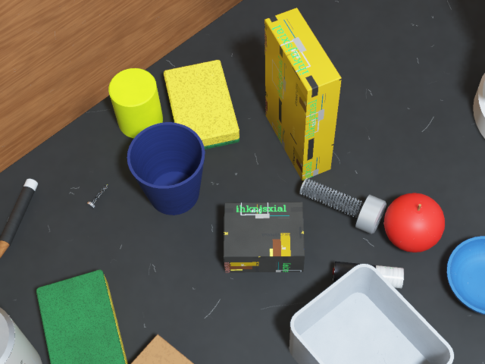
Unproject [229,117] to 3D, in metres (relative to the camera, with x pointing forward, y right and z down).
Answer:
(0.932, -0.015, -0.073)

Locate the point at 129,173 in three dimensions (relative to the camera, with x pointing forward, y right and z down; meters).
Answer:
(0.928, -0.127, -0.010)

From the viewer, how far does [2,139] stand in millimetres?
1295

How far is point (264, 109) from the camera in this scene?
3.168 ft

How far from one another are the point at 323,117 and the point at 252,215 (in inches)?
4.90

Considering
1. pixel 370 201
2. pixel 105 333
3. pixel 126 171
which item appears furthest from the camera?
pixel 126 171

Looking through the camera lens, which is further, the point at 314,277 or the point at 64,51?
the point at 64,51

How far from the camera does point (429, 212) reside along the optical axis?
0.829 meters

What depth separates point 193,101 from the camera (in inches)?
37.18

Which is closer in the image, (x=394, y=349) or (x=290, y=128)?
(x=394, y=349)

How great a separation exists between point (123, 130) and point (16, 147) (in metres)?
0.451

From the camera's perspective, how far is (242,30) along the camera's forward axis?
102.6 centimetres

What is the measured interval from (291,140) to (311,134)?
0.057 meters

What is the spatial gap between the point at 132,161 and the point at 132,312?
155mm

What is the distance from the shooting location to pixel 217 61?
97.3cm

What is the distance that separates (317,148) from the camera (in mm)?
868

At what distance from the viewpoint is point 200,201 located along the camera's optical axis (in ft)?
2.978

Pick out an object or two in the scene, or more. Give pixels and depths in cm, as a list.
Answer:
- box (300,92): 79.3 cm
- cup (168,166): 91.5 cm
